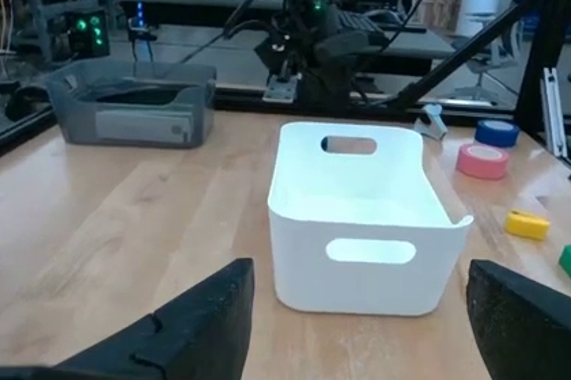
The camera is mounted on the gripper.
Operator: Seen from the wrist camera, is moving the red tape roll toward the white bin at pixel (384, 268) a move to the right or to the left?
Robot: left
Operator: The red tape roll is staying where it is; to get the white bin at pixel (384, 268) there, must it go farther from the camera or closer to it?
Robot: farther
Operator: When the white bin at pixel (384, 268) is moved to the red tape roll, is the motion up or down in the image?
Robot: up
